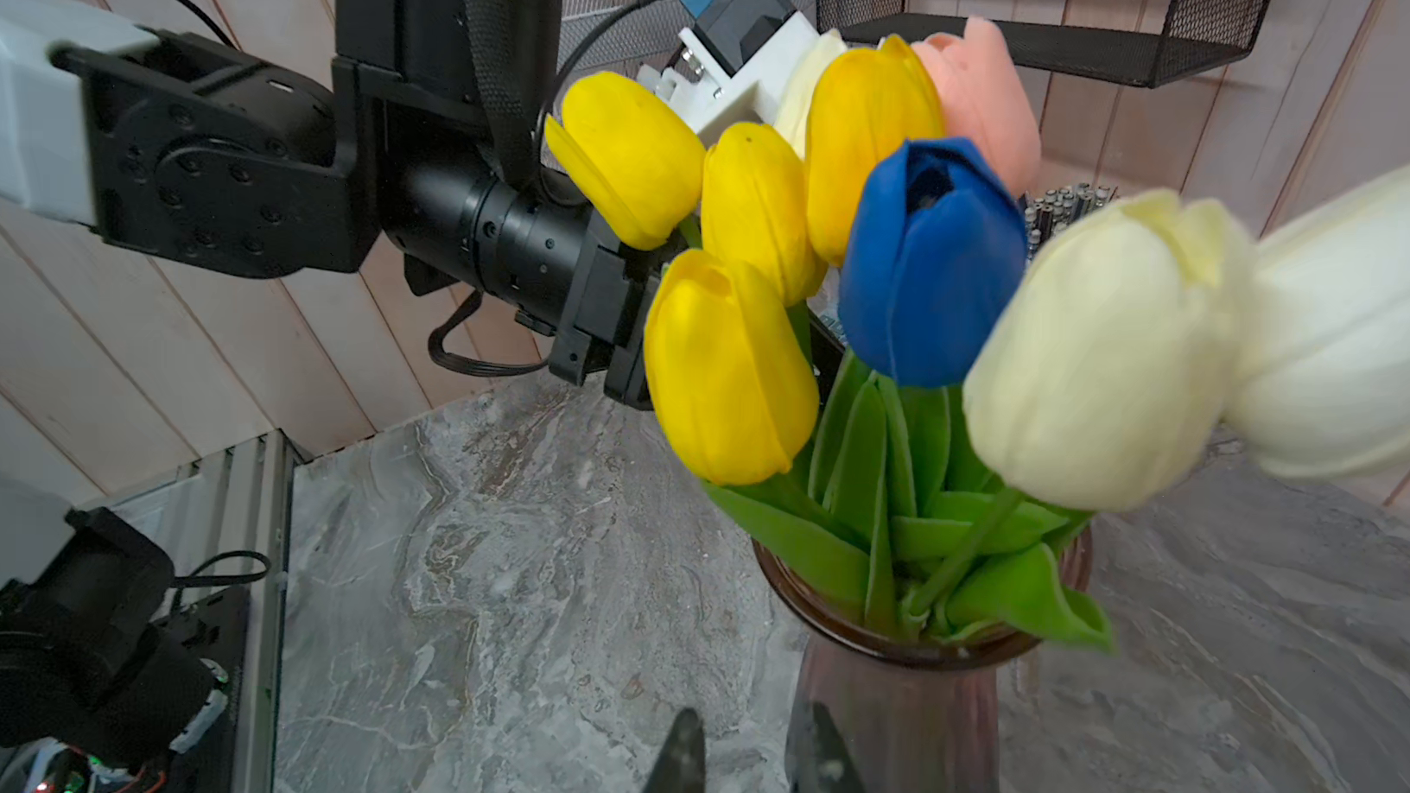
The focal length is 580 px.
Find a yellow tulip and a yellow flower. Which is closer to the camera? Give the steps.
Yellow tulip: pixel (625, 148), depth ~ 15.2 cm
Yellow flower: pixel (873, 98), depth ~ 12.1 cm
Comparison: 12.1 < 15.2
Closer to the camera: yellow flower
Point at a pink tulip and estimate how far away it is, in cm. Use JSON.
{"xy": [971, 68], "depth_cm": 14.0}
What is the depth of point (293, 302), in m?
0.585
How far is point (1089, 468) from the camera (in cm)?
8.4
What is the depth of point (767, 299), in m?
0.115
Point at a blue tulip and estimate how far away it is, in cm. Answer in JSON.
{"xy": [936, 249], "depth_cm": 9.0}
